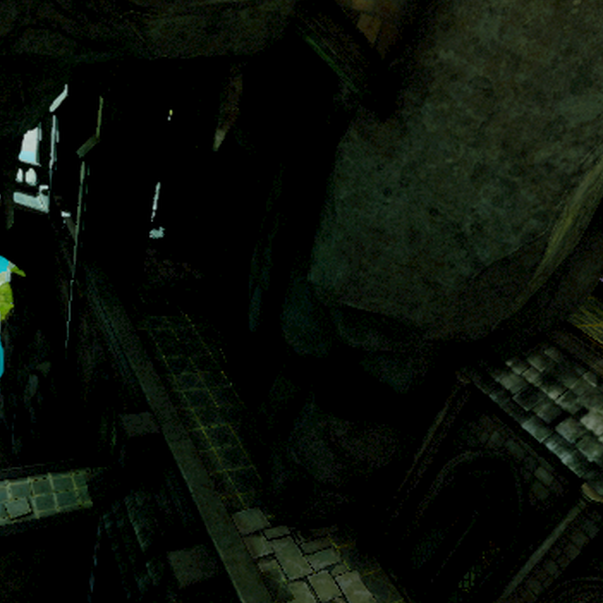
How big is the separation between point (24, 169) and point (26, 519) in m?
17.9

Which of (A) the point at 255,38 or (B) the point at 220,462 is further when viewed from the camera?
(B) the point at 220,462

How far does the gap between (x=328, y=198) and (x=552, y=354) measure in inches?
218

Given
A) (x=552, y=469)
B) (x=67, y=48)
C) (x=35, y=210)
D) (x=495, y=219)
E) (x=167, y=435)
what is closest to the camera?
(x=67, y=48)

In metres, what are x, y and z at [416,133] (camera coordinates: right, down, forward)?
(1.67, -2.46, 8.62)

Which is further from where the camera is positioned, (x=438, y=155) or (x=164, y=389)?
(x=164, y=389)

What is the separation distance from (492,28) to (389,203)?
2743 millimetres

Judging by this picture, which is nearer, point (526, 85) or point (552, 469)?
point (526, 85)

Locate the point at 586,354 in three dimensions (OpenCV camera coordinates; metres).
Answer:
(5.48, 1.11, 11.05)

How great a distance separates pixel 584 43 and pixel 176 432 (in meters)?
12.3

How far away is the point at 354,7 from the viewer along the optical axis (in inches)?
298

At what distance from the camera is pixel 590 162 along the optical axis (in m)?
7.84

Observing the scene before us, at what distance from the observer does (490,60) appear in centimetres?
782

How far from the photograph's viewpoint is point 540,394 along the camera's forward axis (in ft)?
36.2

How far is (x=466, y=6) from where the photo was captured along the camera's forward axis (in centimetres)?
779

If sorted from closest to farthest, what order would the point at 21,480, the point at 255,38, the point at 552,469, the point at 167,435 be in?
the point at 255,38
the point at 552,469
the point at 167,435
the point at 21,480

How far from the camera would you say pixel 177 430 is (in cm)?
1494

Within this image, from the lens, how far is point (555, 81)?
7.65 meters

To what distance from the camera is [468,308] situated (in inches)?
395

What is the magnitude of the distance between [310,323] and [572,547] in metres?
6.52

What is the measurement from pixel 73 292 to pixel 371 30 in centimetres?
1808

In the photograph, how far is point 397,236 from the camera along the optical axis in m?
9.57

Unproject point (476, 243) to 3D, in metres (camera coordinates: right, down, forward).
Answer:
(2.67, -0.85, 8.86)
